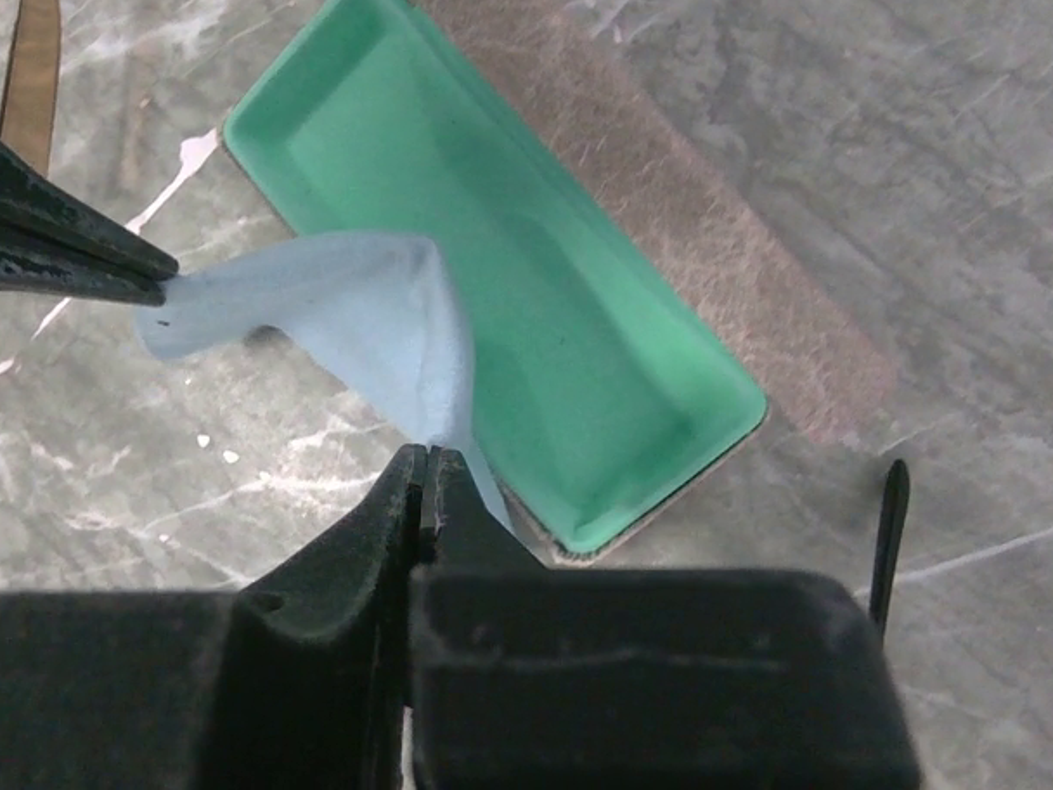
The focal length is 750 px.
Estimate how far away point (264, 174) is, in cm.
21.6
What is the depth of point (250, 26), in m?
0.232
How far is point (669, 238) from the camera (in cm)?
11.9
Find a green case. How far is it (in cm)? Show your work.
Location: (380, 141)
Edge pixels: (289, 47), (678, 487)
Span in pixels = √((678 − 289)² + (487 − 47)²) = 587 px
Physical span ≈ 15.9 cm
Depth = focal length × physical span / span in pixels = 750 × 15.9 / 587 = 20.3 cm
